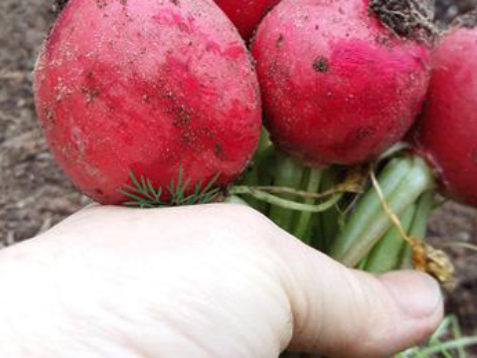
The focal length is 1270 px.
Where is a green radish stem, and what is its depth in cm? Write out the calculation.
Pixel: (374, 211)
Opposite edges: (338, 259), (422, 159)
Size in pixels = sqrt((422 - 338)^2 + (259 - 159)^2) = 131 px
Actual size: about 3.4 cm
Depth = focal length * actual size / size in pixels = 1270 * 3.4 / 131 = 33.0 cm
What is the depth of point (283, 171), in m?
0.322
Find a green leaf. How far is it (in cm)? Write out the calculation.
Pixel: (174, 190)
Opposite edges: (120, 192), (219, 192)
Size in pixels = 219 - 120 = 99 px
Actual size: about 2.2 cm
Depth = focal length * actual size / size in pixels = 1270 * 2.2 / 99 = 28.2 cm
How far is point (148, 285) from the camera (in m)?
0.260
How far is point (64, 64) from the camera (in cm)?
27.7
